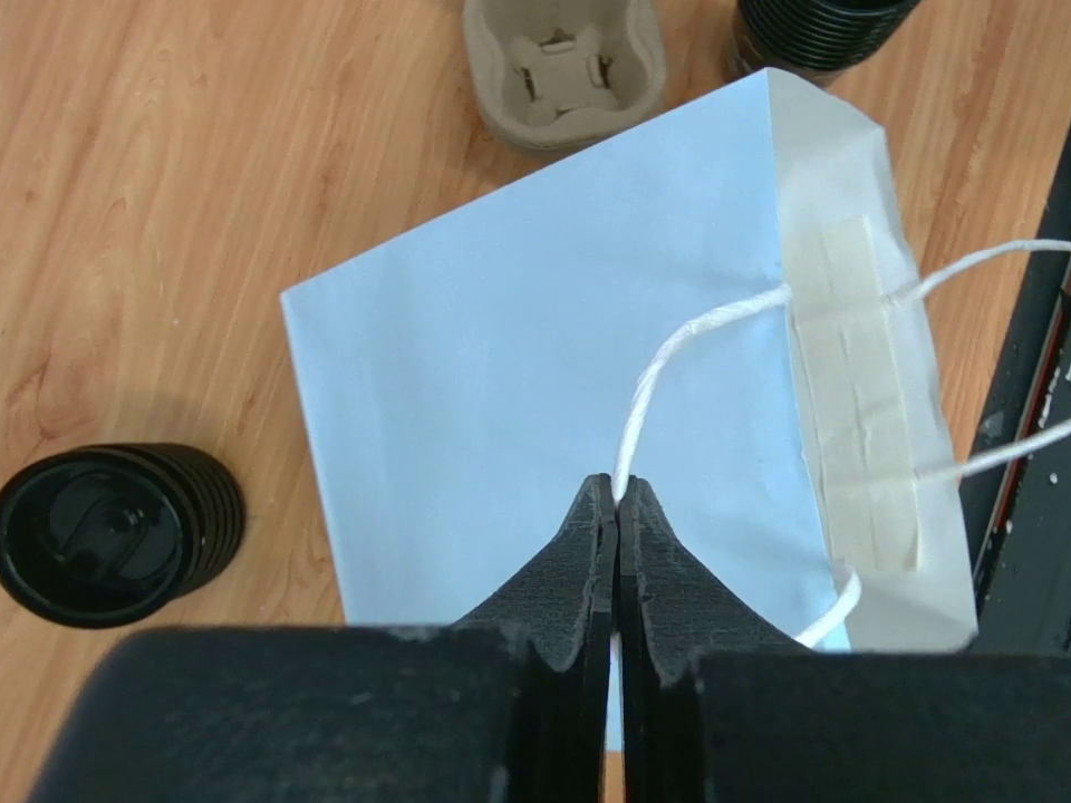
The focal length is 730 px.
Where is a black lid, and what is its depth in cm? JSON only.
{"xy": [89, 516], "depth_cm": 35.6}
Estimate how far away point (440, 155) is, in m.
0.45
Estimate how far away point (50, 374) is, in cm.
43.4
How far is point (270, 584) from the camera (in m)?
0.44
